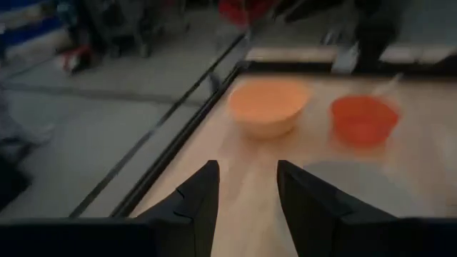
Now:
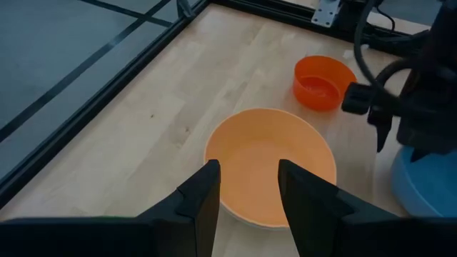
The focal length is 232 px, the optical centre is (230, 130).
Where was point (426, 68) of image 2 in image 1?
moved
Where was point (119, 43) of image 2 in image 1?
[160, 127]
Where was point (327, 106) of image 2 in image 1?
[378, 137]
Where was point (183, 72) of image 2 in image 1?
[224, 135]
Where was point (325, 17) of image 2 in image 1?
[345, 62]
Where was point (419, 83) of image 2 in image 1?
moved
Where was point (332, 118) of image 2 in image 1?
[385, 151]
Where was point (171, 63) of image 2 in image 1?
[212, 130]
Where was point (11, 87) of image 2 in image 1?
[73, 181]
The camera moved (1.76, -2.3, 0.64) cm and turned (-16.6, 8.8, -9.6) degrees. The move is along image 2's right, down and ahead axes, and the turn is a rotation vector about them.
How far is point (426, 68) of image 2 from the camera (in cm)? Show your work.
In image 1: it moved, so can't triangulate
Depth ~ 25.1 cm
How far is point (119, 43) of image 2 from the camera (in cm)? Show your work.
In image 1: (160, 127)
Lens distortion: small
Without the rotation = (160, 127) rotated by (16.6, -8.8, 9.6) degrees = (121, 39)
Shift in y = 39 - 43 = -4 px, too small to triangulate
Depth ~ 163.7 cm
